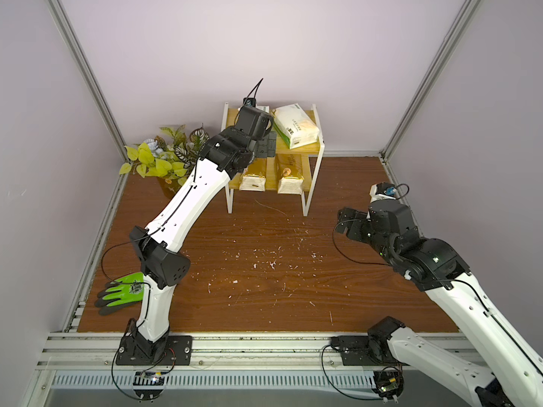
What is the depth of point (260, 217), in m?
1.03
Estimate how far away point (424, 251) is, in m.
0.46
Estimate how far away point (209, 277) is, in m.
0.88
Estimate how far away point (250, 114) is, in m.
0.56
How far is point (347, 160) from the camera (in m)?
1.22
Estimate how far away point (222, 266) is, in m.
0.91
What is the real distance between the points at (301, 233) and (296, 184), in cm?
23.0
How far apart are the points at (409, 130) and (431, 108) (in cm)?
12.2
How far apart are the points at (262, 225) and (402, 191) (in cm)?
63.9
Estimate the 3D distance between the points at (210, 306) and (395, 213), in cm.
60.8
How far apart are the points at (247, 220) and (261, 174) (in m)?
0.24
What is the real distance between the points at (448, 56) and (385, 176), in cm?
49.4
